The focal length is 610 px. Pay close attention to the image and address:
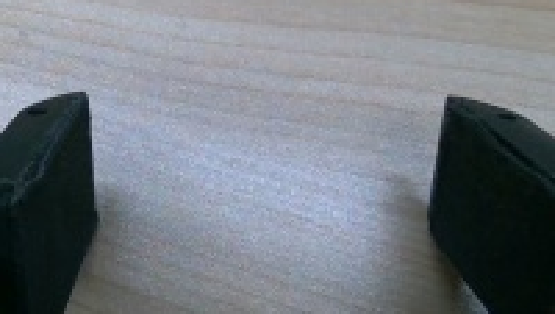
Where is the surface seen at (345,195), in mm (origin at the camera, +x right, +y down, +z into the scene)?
(12, 7, 112)

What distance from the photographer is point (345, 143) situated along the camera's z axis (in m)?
0.116

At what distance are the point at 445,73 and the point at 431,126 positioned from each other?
0.013 m

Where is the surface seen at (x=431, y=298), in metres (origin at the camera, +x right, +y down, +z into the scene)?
(0.025, 0.023, 0.105)

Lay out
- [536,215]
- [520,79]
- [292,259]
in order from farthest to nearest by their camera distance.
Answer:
[520,79]
[292,259]
[536,215]

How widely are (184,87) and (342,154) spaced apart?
0.109 feet

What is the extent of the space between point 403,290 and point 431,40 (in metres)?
0.054

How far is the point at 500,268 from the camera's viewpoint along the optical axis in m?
0.079

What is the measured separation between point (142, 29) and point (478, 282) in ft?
0.263

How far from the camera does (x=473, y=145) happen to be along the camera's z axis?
3.27 inches

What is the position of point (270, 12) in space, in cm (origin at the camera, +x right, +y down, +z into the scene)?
(-0.2, -3.1, 12.8)

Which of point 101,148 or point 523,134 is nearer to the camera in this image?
point 523,134

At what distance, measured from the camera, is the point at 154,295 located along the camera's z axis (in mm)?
100

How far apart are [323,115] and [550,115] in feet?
0.147

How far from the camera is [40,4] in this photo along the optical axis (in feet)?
0.406

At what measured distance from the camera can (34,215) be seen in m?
0.064

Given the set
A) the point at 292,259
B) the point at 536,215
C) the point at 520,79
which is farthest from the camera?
the point at 520,79

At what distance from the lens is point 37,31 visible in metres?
0.121

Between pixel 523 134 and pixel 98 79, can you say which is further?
pixel 98 79

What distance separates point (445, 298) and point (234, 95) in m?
0.052

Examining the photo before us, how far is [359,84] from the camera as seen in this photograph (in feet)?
0.402

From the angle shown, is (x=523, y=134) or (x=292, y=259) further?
(x=292, y=259)

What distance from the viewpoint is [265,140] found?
115 millimetres
